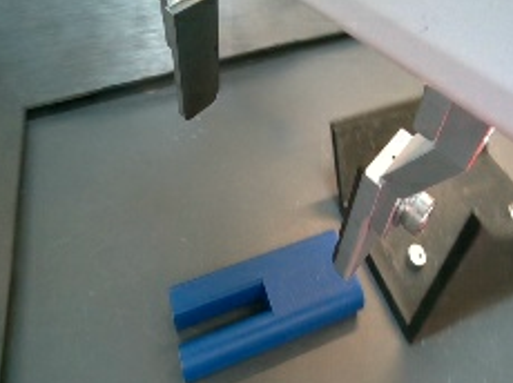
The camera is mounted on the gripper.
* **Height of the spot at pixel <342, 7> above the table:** 0.140 m
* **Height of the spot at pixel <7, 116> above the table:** 0.017 m
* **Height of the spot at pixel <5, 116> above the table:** 0.018 m
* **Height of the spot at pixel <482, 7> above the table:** 0.147 m
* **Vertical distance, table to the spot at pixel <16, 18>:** 0.046 m
